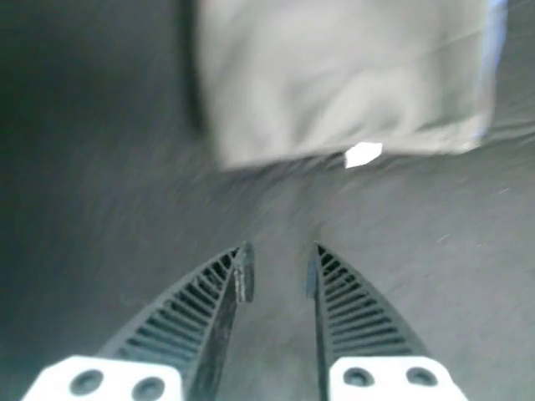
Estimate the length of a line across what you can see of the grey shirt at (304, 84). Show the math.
Actual size ≈ 20.2 cm
Edges: (199, 84), (495, 84)
Apparent size = 495 - 199 = 296 px
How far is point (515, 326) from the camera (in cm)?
28.0
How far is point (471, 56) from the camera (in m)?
0.234
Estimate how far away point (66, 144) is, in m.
0.267
